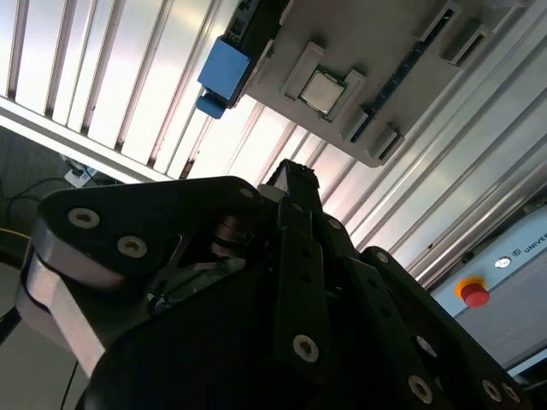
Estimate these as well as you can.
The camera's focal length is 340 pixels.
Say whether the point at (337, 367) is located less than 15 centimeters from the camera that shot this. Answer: Yep.
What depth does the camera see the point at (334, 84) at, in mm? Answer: About 323 millimeters.
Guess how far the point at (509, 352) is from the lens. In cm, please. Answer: About 49.0 centimeters.
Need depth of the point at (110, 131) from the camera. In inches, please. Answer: About 15.0 inches.
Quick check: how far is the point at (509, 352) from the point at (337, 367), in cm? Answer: About 56.4 centimeters.
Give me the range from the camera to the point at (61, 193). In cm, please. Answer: About 7.7 centimeters.
